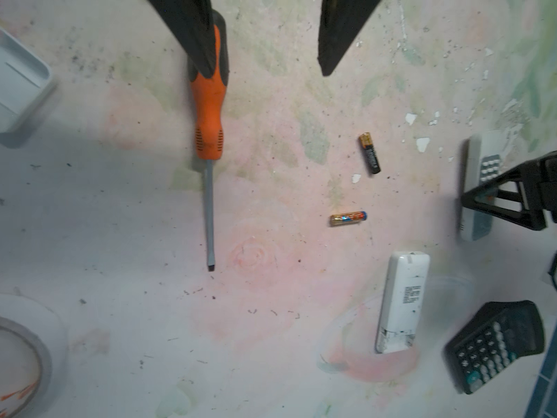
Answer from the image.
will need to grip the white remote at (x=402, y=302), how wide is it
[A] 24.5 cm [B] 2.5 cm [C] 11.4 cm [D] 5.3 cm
[D]
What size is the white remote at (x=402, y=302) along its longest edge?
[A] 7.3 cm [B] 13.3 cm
[B]
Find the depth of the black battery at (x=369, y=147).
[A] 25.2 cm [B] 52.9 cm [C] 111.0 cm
[A]
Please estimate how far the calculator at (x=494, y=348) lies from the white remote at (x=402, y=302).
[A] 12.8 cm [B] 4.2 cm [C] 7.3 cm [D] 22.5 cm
[D]
